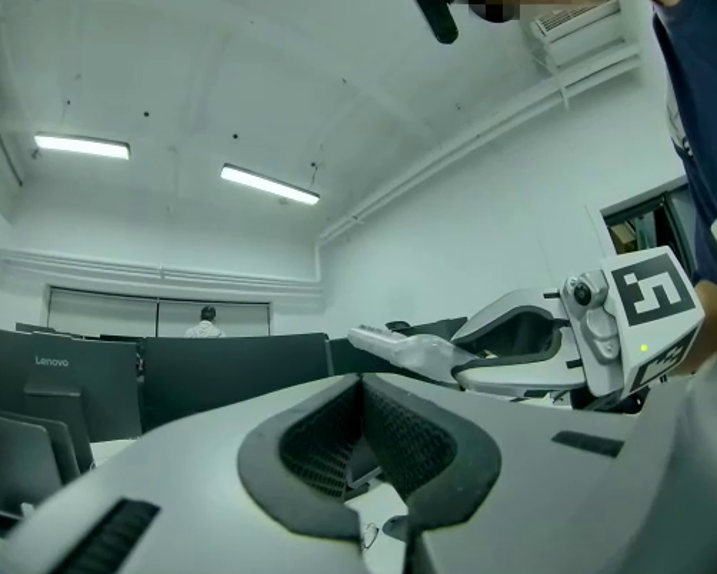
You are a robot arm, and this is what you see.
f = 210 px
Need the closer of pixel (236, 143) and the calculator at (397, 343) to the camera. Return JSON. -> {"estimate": "calculator at (397, 343)"}
